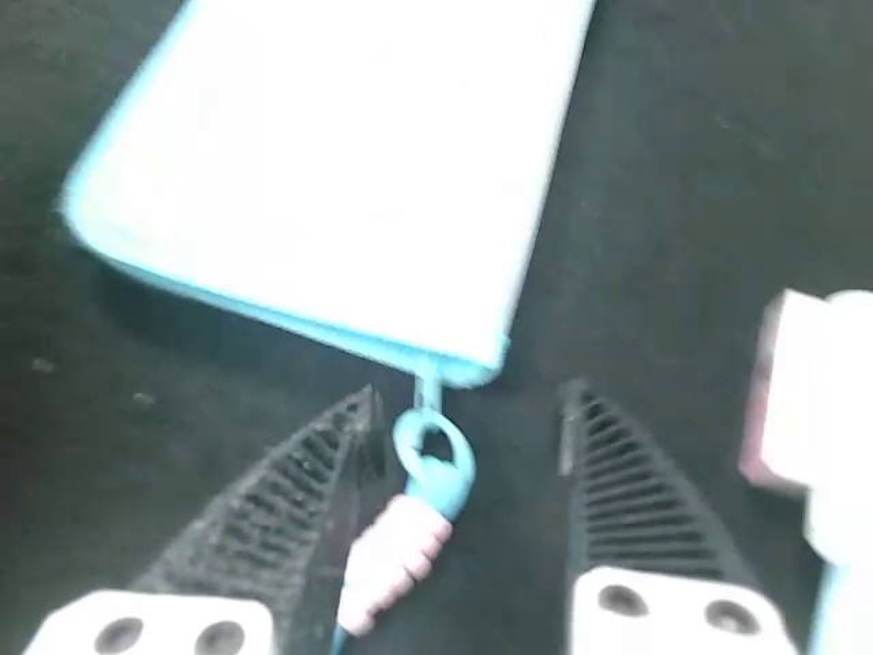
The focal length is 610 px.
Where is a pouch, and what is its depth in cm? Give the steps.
Location: (341, 165)
Edges: (123, 91), (544, 198)
Size in the image = √((544 − 123)² + (198 − 91)²) = 434 px
Physical size ≈ 13.9 cm
Distance from the camera = focal length × physical size ÷ size in the image = 610 × 13.9 ÷ 434 = 19.5 cm
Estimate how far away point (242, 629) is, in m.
0.069
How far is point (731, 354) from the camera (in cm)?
19.6
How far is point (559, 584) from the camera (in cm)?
16.2
